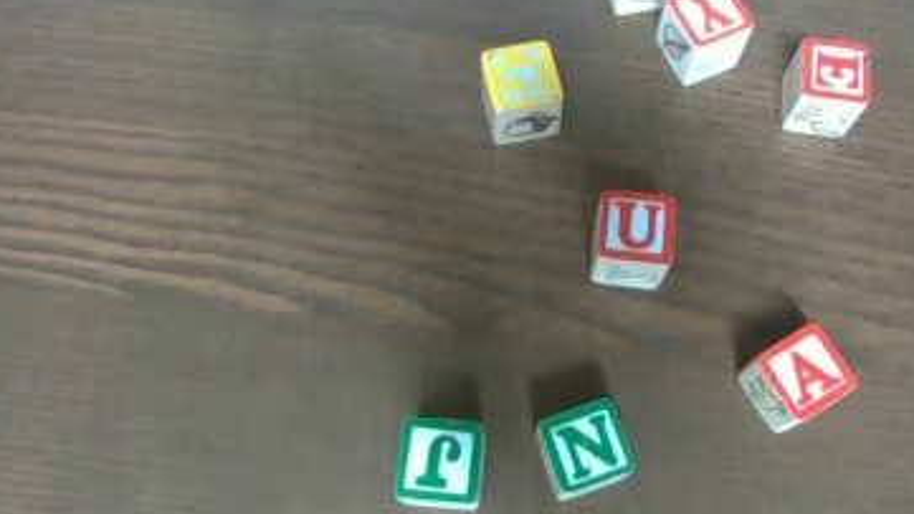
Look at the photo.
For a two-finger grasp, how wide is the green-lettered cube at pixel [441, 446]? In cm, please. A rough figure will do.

3

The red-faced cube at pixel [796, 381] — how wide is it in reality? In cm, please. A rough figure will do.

4

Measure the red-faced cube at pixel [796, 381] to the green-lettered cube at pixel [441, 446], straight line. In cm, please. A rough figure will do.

14

